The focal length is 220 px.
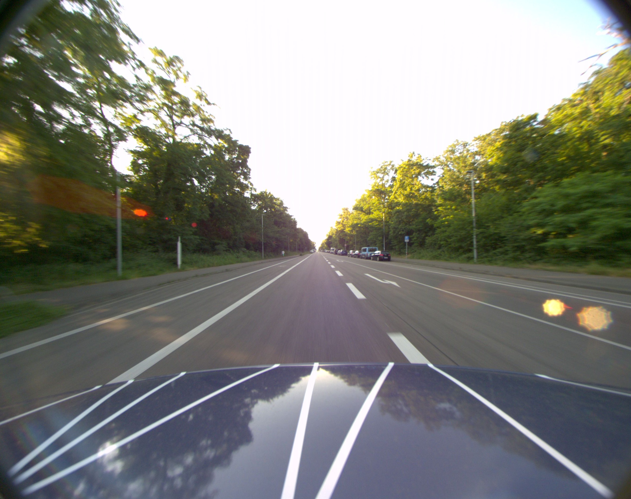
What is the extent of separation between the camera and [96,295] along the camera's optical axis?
363 inches

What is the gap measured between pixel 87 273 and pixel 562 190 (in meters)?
31.0

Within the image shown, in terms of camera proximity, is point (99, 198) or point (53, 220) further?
point (99, 198)

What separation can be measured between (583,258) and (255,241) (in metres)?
39.3

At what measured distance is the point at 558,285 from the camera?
10111 millimetres

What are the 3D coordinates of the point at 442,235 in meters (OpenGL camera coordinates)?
(15.99, 2.10, -28.20)

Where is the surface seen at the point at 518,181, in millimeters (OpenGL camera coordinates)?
(19364, 6782, -21274)

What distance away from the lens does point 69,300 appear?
8.44m

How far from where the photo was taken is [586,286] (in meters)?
9.33

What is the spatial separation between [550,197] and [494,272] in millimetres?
7553

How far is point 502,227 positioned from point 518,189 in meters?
8.88

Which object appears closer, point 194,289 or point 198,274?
point 194,289

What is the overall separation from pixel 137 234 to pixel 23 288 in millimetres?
12824

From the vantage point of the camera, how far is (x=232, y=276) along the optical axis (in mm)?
16059

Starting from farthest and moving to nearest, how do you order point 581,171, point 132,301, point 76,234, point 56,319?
point 581,171 > point 76,234 > point 132,301 > point 56,319

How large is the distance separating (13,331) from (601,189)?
25.5 m

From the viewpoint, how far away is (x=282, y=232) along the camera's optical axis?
49774mm

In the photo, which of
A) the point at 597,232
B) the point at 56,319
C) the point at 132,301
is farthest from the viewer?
the point at 597,232

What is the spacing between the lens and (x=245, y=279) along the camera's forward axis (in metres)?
13.7

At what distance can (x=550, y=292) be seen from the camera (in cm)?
861

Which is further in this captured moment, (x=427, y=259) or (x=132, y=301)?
(x=427, y=259)

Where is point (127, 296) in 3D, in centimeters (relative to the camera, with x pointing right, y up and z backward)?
(-780, -182, -912)

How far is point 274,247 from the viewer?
49344 millimetres
